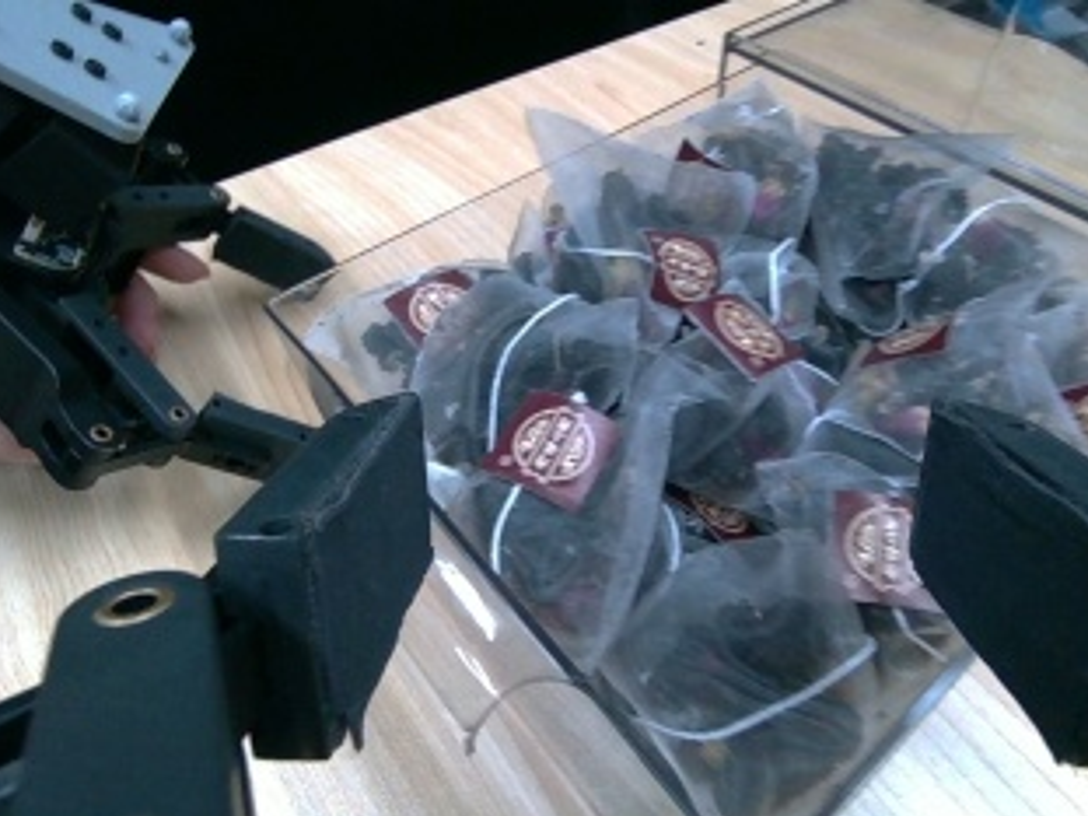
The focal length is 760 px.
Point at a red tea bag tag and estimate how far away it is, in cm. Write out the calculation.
Location: (561, 439)
Opposite edges: (530, 488), (582, 401)
Apparent span = √((582 - 530)² + (488 - 401)²) = 101 px
Real span ≈ 2.0 cm
Depth = focal length · real span / apparent span = 760 · 2.0 / 101 = 15.0 cm
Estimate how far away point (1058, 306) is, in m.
0.15
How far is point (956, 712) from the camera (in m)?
0.20
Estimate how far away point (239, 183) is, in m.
0.36
